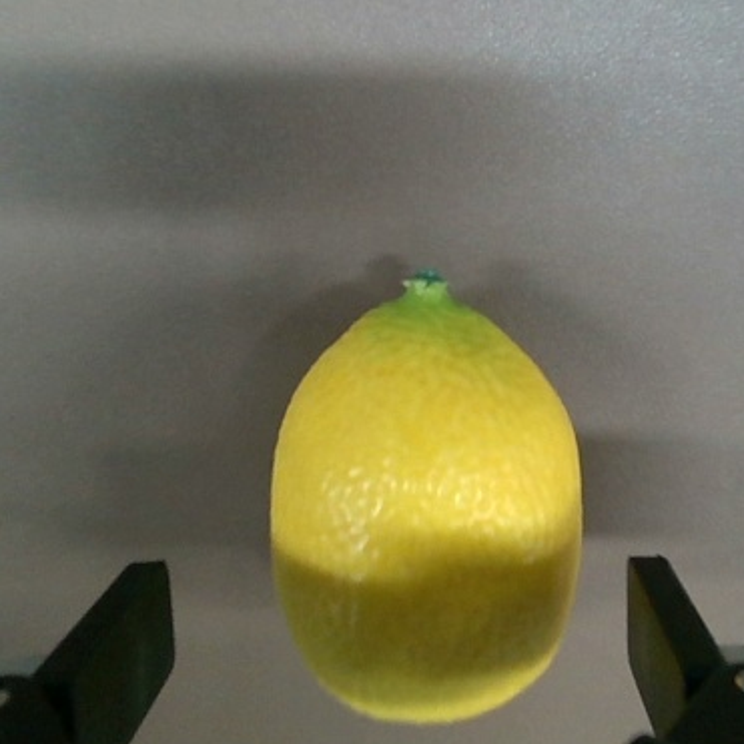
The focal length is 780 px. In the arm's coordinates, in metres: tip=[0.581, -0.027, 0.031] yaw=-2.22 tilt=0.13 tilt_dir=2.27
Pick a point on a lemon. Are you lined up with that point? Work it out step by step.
Lemon: pixel (430, 506)
Going straight down, the gripper lands at: (400, 570)
Gap right in the image: about 0.008 m
Gap up in the image: about 0.030 m
Image right, in the arm's axes = (cos(yaw), sin(yaw)) = (cos(-2.22), sin(-2.22)) = (-0.605, -0.797)
Image up, in the arm's axes = (-sin(yaw), cos(yaw)) = (0.797, -0.605)
Move = gap right * image right + gap up * image up = 0.008 * (-0.605, -0.797) + 0.030 * (0.797, -0.605) = (0.019, -0.025) m
New position = tip + move = (0.581, -0.027) + (0.019, -0.025) = (0.600, -0.052) m
Distance to move = sqrt(0.019^2 + (-0.025)^2) = 0.031 m
Lined up (within 0.02 m)? 0.031 >= 0.02, so no
